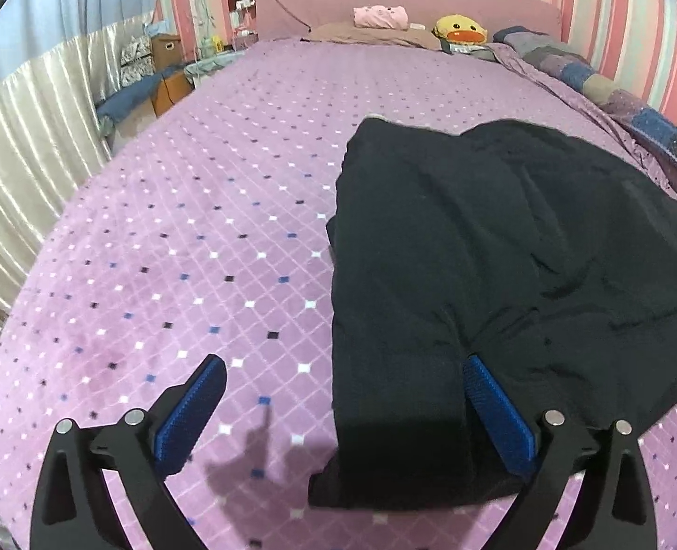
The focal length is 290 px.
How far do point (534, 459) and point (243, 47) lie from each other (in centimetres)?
206.6

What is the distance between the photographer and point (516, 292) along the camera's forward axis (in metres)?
0.125

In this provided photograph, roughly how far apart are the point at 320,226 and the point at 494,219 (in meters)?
0.180

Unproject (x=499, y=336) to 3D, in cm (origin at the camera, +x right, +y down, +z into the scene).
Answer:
(7.6, 2.9, 12.0)

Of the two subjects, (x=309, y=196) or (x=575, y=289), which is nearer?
(x=575, y=289)

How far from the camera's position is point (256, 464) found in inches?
6.03

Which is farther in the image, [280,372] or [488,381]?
[280,372]

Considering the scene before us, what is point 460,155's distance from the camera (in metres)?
0.161

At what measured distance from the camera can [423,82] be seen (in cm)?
61.4

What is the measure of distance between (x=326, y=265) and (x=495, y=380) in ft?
0.618

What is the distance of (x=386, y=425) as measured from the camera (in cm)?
9.8

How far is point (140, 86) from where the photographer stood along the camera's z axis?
44.05 inches

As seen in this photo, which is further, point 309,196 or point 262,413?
point 309,196

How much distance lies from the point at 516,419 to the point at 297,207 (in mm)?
283

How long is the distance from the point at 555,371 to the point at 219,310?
9.47 inches

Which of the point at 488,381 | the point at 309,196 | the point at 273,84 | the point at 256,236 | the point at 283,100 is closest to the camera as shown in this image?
the point at 488,381

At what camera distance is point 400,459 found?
0.305 ft

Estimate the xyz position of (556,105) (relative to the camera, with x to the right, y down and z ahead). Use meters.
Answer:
(0.745, -0.583, 0.653)

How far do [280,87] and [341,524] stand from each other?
774 millimetres

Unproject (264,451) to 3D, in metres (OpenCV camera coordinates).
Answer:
(-0.048, 0.114, 0.159)

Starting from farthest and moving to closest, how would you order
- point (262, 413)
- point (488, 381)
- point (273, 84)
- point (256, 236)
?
point (273, 84)
point (256, 236)
point (262, 413)
point (488, 381)

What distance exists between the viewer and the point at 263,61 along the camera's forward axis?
2.741 feet

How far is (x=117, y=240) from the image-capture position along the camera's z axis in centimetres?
28.5
